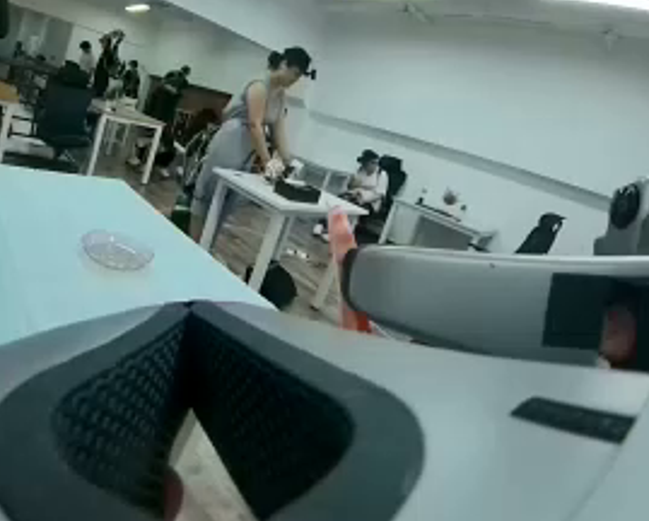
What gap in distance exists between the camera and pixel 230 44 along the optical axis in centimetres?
491.9

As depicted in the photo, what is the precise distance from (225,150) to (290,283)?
967 mm

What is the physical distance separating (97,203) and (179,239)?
26.6 cm

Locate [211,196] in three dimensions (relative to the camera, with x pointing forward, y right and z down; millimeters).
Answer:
(2137, -667, -368)

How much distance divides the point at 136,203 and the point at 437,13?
4.46 metres

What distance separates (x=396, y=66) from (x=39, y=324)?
5033 mm

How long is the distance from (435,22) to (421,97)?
0.99 m

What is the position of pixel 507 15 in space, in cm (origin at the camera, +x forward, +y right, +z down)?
(362.1, 227.0, -245.8)

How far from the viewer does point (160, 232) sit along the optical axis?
91.8 cm

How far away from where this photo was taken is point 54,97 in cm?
226.9

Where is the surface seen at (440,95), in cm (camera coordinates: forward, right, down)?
(438.8, 152.3, -189.5)

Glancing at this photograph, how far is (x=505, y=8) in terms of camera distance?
11.838 ft

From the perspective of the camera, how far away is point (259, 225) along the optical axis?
376.8cm

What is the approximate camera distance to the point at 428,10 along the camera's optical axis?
3.96 m

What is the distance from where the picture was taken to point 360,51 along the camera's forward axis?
4.69 metres

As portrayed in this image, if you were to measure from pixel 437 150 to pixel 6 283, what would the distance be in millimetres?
4707

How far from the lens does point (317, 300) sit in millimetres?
2705

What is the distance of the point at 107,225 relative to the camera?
810 millimetres

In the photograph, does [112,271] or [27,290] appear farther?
[112,271]
